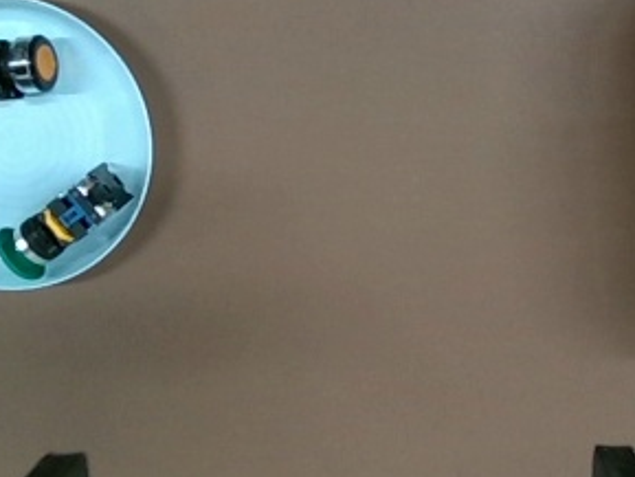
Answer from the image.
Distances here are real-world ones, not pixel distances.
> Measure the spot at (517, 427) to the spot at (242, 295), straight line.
Approximately 204 millimeters.
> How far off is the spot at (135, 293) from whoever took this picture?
Around 578 millimeters.
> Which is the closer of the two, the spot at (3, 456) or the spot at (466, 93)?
Should be the spot at (466, 93).
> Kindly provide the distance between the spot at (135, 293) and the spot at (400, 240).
Best guess: 177 millimeters.
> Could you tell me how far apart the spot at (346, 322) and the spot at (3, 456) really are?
It comes to 251 millimeters.
